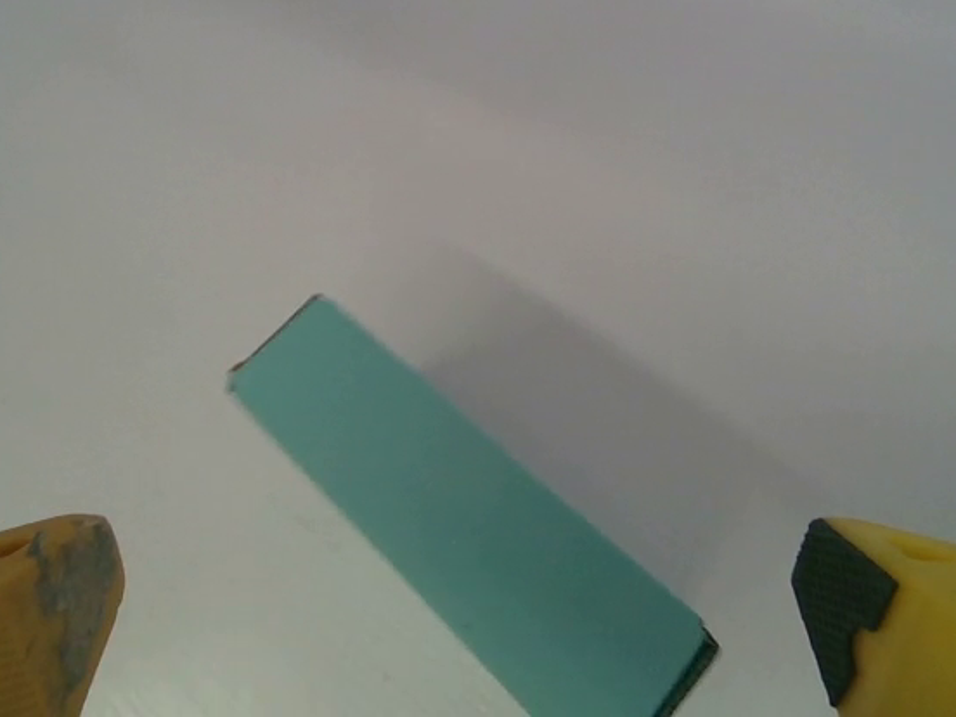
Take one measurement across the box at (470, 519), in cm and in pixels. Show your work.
Real span: about 4.2 cm
Edges: (412, 587), (519, 464)
Span in the image = sqrt((519 - 412)^2 + (587 - 464)^2) = 163 px
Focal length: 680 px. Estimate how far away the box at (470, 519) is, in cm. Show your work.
Depth = focal length * real span / span in the image = 680 * 4.2 / 163 = 17.5 cm
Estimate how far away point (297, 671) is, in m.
0.27
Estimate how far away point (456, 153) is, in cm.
36.2
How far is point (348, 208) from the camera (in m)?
0.36
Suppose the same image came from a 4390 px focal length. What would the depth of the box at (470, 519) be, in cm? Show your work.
Depth = focal length * real span / span in the image = 4390 * 4.2 / 163 = 113.1 cm
